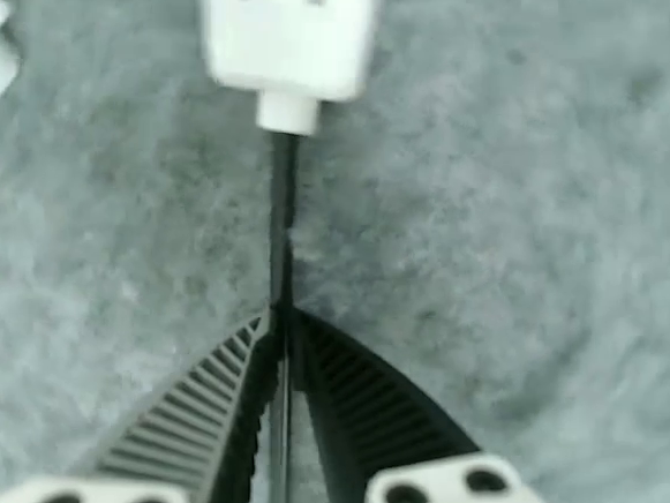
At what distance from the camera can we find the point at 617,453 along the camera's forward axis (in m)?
0.118

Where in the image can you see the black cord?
(281, 214)

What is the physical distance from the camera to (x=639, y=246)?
0.360 feet

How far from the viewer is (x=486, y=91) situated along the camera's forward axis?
10.7 cm

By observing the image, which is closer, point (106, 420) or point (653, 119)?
point (653, 119)

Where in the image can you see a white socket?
(292, 25)

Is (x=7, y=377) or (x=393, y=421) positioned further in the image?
(x=7, y=377)

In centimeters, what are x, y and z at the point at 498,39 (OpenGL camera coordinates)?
(3.3, 4.3, -10.5)

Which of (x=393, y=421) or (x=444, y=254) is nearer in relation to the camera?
(x=393, y=421)

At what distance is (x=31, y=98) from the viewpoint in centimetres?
11.7

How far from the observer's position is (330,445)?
0.090 meters

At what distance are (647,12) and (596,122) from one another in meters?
0.023

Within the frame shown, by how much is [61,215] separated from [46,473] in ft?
0.217

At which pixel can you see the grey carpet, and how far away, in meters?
(521, 197), 0.110 meters

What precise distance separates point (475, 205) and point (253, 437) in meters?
0.065

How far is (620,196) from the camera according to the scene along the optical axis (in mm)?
108

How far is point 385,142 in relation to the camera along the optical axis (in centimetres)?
11.1

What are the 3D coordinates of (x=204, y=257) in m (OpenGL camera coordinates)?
(-0.030, -0.001, -0.119)

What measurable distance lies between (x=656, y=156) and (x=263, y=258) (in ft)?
0.279

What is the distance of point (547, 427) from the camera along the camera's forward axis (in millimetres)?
118
